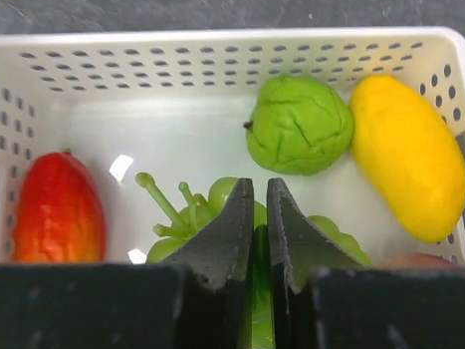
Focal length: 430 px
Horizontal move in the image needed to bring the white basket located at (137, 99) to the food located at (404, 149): right.
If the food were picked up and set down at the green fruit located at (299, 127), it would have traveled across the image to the left.
